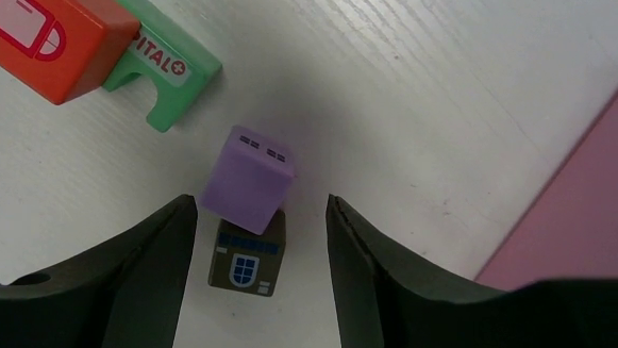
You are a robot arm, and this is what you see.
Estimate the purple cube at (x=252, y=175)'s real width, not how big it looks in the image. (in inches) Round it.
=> around 1 in
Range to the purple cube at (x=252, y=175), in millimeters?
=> around 162 mm
